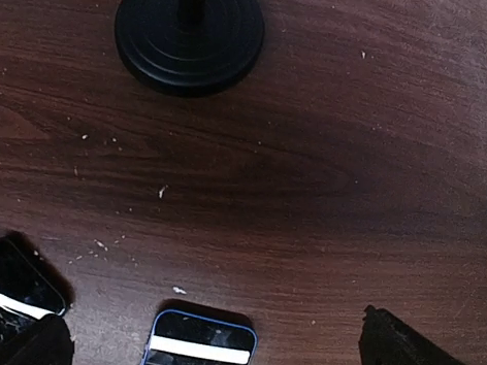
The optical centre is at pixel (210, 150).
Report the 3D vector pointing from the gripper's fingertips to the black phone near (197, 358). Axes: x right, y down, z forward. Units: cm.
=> (-1.0, 8.7, 11.7)
